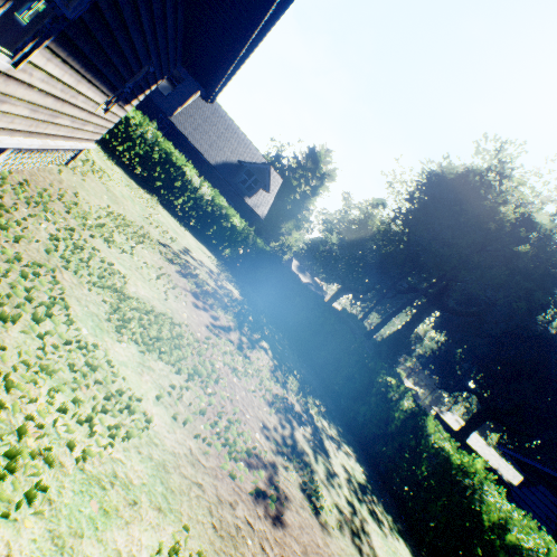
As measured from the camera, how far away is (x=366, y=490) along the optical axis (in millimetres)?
8924

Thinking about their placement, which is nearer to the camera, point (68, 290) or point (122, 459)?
point (122, 459)

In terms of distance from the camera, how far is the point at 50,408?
339cm

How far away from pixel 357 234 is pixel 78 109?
229 ft

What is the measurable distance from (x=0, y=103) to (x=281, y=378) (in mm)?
8541

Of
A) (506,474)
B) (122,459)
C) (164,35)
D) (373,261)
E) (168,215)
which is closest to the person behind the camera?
(122,459)

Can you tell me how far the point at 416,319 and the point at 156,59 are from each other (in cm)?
4728

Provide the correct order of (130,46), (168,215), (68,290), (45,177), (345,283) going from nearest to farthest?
1. (68,290)
2. (130,46)
3. (45,177)
4. (168,215)
5. (345,283)

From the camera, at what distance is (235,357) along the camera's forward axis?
28.4 feet

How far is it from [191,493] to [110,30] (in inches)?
224

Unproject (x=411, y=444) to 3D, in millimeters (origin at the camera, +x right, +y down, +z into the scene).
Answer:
(3950, 4864, 10991)

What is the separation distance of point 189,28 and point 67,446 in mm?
7250

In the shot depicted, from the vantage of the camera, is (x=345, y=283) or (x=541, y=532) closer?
(x=541, y=532)

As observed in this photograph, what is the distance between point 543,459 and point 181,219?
194ft

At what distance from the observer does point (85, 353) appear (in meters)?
4.41

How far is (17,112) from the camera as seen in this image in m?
4.47

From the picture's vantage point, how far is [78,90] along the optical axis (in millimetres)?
5444

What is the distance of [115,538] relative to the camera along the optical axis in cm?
306

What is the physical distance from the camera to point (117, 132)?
17.0 m

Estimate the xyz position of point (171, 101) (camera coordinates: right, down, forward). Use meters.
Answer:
(-7.82, -13.09, 25.44)

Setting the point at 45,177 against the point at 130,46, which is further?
the point at 45,177

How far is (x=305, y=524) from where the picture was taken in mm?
5483

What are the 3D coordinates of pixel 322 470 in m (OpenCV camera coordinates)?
(0.91, 3.83, 7.59)
